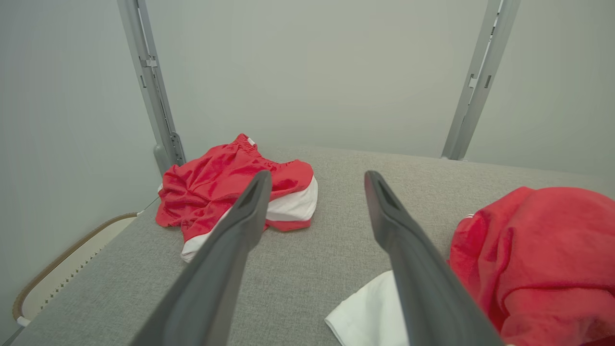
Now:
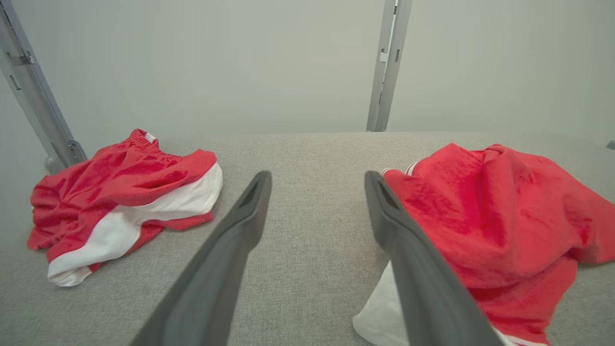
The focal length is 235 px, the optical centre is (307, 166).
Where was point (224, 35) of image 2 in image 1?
[314, 53]
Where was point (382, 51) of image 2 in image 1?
[472, 76]
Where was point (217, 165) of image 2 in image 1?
[314, 177]
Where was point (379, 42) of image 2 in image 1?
[469, 66]
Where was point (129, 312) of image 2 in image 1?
[244, 296]
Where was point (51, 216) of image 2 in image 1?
[180, 201]
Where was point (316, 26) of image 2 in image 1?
[405, 48]
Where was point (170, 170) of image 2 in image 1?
[282, 178]
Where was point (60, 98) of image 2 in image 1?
[170, 97]
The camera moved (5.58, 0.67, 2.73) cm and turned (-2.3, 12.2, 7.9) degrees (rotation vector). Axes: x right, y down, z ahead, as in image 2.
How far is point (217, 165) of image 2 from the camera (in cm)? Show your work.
In image 1: (314, 177)
Lens distortion: small
Without the rotation = (314, 177) rotated by (2.3, -12.2, -7.9) degrees = (264, 170)
Parallax in x = 264 - 217 = 47 px
Pixels from centre = 264 - 307 = -43 px
Depth = (focal length · move right - pixels from centre · move ahead) / parallax = (235 · 5.58 - (-43) · 2.73) / 47 = (1311.3 - (-117.39)) / 47 = 1428.69 / 47 = 30.4 cm
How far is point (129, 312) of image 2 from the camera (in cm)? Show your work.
In image 1: (244, 296)
Lens distortion: too large to triangulate
Depth by eye ≈ 18.1 cm
